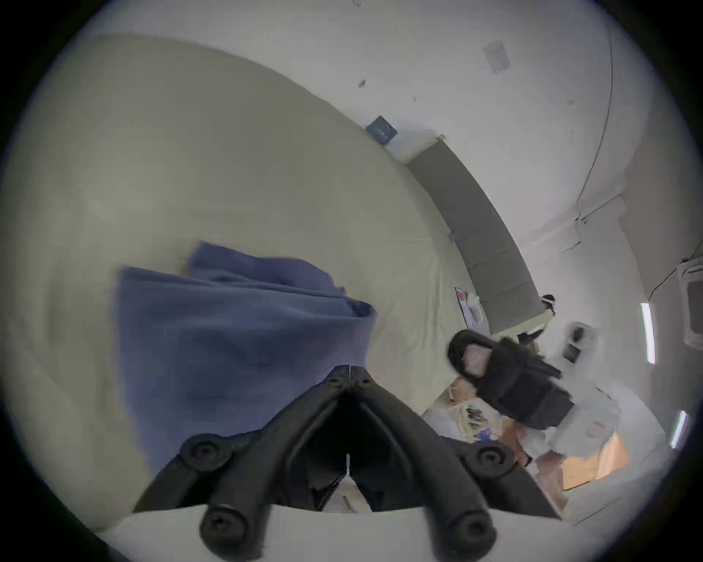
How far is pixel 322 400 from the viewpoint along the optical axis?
7.3 cm

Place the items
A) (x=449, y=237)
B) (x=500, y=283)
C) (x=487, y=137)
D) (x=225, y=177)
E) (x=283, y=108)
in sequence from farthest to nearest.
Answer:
(x=487, y=137) > (x=449, y=237) > (x=500, y=283) > (x=283, y=108) > (x=225, y=177)

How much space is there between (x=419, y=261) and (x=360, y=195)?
233 millimetres

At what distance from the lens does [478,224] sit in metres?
0.841

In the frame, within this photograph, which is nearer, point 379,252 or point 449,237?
point 379,252

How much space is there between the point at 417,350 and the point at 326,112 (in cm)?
80.4

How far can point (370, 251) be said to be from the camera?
1.204 ft

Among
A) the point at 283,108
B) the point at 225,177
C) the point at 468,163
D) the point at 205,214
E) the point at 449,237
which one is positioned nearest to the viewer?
the point at 205,214

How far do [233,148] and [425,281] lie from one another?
1.639 feet

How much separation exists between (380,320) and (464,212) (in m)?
0.866

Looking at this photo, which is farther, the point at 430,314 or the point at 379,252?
the point at 430,314

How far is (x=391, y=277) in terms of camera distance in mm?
387

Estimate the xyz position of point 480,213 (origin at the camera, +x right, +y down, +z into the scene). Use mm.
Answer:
(613, -329, 835)

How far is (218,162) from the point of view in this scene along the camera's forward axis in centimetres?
18.7

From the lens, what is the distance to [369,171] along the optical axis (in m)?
0.572

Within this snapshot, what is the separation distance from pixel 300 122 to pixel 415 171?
2.934 feet

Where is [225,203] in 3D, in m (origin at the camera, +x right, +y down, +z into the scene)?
(-0.131, -0.082, 0.181)

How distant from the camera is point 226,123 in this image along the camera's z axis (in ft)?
0.700

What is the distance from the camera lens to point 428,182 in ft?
3.349

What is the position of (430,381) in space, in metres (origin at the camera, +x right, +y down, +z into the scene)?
(0.151, 0.193, 0.358)

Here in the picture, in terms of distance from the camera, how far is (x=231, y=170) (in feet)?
0.651

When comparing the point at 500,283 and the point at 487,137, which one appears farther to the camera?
the point at 487,137

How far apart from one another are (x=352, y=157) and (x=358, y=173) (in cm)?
7.2
